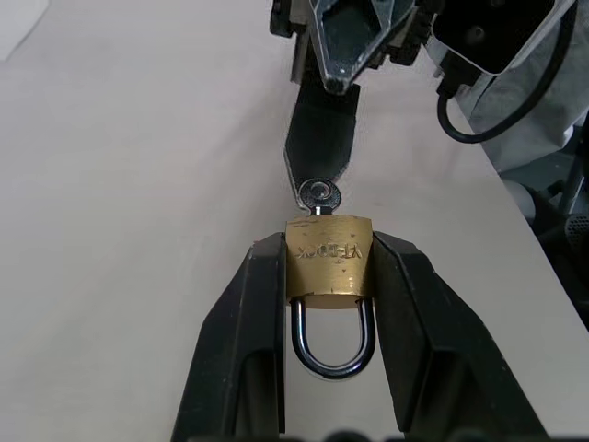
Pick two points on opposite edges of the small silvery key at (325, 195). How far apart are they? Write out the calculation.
Real size ~ 1.2 cm
Edges: (298, 195), (340, 195)
Apparent size = 340 - 298 = 42 px
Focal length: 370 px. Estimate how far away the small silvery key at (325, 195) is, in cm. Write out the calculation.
Distance = focal length * real size / apparent size = 370 * 1.2 / 42 = 10.6 cm
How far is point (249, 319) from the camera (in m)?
0.065
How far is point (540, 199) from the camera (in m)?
0.405
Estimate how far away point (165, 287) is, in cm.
18.9
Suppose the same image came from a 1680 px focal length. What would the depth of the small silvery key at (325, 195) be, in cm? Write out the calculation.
Distance = focal length * real size / apparent size = 1680 * 1.2 / 42 = 48.0 cm
